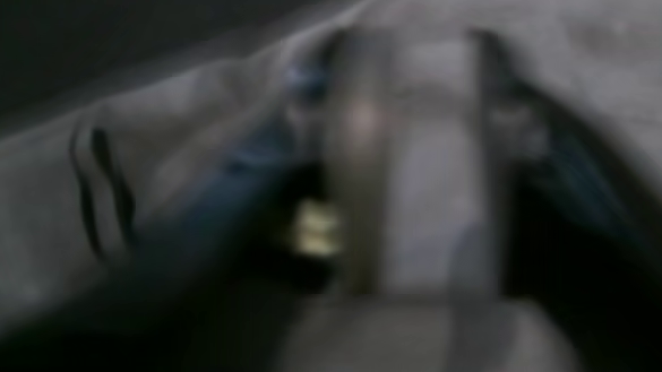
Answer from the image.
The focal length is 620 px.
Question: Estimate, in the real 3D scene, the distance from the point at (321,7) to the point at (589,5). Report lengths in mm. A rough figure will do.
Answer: 111 millimetres

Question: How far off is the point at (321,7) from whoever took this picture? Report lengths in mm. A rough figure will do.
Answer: 262 millimetres

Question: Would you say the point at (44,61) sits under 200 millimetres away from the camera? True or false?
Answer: False

